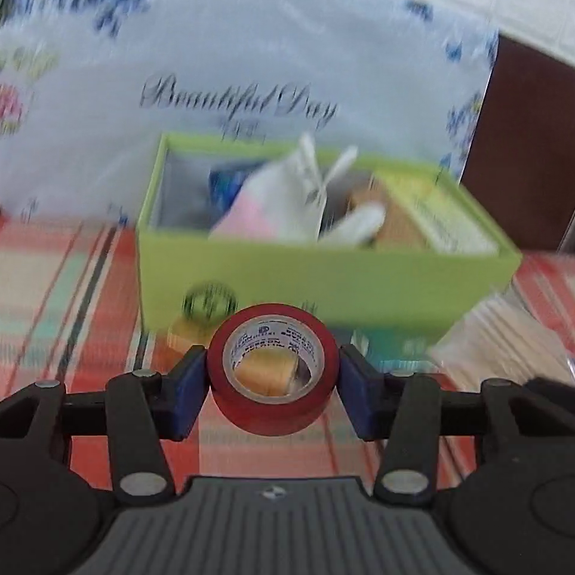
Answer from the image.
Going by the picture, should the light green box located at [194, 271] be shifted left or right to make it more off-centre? left
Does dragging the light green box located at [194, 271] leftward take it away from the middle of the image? yes
